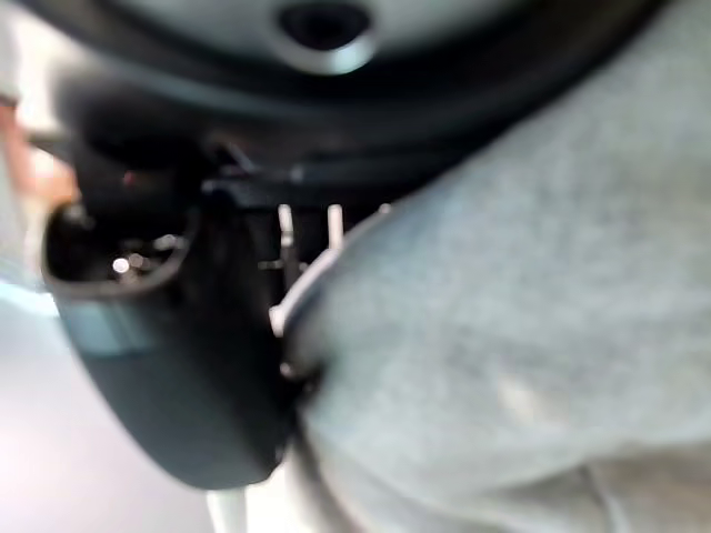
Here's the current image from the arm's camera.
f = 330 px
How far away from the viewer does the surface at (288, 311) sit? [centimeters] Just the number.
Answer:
7.0
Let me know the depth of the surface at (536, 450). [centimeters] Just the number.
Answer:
5.8
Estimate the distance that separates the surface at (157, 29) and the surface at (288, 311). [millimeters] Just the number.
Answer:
49
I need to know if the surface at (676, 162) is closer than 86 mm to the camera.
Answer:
Yes.
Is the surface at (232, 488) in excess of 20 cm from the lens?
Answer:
No.
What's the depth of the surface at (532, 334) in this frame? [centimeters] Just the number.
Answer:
5.5
